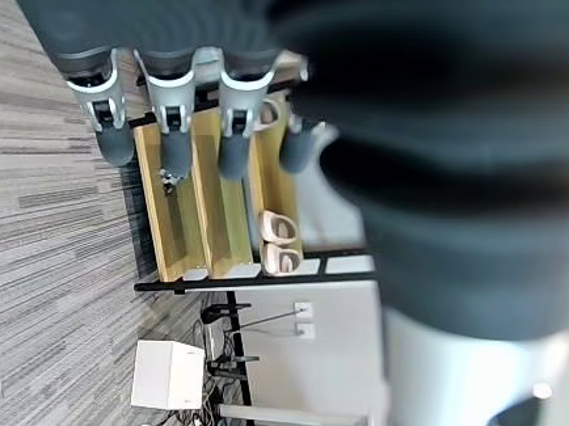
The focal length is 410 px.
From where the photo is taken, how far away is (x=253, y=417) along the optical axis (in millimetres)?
1818

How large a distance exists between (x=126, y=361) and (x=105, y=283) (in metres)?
0.266

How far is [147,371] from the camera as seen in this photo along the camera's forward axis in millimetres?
1272

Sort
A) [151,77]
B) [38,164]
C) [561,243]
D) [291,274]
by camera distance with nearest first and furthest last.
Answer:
1. [561,243]
2. [151,77]
3. [38,164]
4. [291,274]

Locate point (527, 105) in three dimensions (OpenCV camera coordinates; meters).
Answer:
(0.031, -0.014, 0.057)

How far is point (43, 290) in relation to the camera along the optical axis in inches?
36.98

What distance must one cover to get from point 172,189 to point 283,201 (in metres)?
0.408

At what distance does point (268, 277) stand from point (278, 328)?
41.09 inches

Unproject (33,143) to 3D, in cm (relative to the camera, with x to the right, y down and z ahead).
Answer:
(-61.1, -16.9, 95.3)

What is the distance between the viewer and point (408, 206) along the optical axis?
0.068m

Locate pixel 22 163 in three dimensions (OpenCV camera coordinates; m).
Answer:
(-0.612, -0.116, 0.914)

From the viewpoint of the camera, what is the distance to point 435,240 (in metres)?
0.069

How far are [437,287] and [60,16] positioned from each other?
0.087 m

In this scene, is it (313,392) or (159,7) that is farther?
(313,392)

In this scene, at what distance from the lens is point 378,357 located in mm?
2152

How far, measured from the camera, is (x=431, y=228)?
67 mm

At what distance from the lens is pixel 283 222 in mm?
1352

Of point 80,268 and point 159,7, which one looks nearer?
point 159,7

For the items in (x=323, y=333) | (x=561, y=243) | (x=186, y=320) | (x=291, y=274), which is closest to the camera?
(x=561, y=243)

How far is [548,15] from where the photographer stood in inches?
2.04

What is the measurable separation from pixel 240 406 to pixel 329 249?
92.3 centimetres

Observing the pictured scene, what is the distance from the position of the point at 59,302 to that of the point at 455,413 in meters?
1.099
